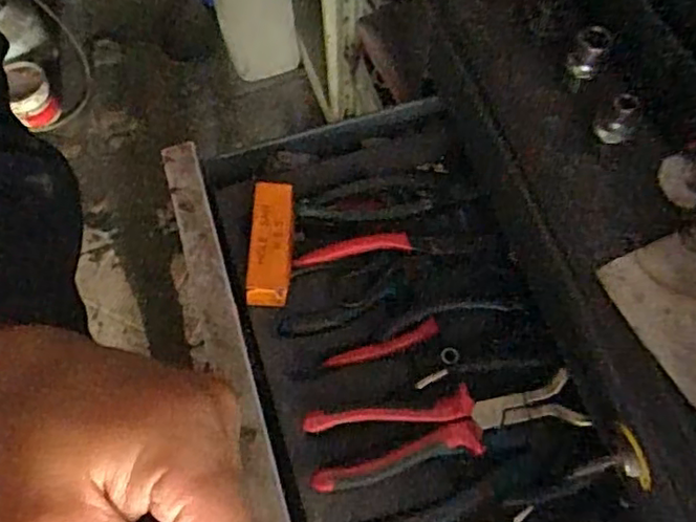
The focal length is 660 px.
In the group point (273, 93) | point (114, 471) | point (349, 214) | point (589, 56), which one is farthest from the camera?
point (273, 93)

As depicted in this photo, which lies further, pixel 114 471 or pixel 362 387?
pixel 362 387

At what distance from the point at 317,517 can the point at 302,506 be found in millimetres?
11

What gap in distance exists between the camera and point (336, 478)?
1.246ft

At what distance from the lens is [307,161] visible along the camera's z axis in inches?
19.98

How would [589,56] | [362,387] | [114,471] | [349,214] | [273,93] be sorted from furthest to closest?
[273,93]
[349,214]
[362,387]
[589,56]
[114,471]

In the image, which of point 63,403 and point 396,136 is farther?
point 396,136

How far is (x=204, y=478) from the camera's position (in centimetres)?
20.0

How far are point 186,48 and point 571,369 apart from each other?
1.675m

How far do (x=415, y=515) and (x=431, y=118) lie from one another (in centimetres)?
27.6

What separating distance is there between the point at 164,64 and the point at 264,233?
1571mm

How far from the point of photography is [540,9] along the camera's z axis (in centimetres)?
41.8

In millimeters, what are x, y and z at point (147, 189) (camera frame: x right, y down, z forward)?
(-507, -181, 1659)

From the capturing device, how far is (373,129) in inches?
19.78

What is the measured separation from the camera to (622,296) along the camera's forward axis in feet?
1.085

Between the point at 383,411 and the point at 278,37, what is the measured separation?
4.374ft

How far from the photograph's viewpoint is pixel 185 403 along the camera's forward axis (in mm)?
208

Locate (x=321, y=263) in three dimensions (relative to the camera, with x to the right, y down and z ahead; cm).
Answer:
(-1.9, 0.2, 46.2)

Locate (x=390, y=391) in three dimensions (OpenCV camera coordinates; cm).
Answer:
(2.7, 8.3, 41.8)

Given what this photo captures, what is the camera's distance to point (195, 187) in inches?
18.28

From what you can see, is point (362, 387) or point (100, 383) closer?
point (100, 383)

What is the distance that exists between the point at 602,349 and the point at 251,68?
1.438 meters

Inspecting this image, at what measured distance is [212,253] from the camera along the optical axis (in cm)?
44.2
